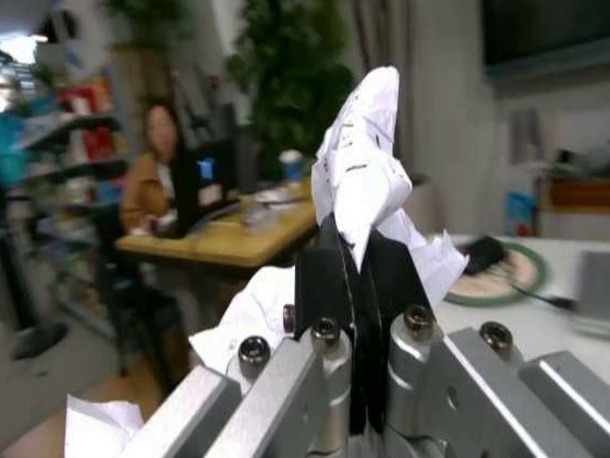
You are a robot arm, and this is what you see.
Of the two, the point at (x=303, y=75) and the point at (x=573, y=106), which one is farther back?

point at (x=303, y=75)

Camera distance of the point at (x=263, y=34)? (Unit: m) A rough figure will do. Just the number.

2.5

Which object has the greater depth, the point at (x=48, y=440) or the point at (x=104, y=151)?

point at (x=104, y=151)

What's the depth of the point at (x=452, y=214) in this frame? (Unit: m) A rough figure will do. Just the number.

2.5

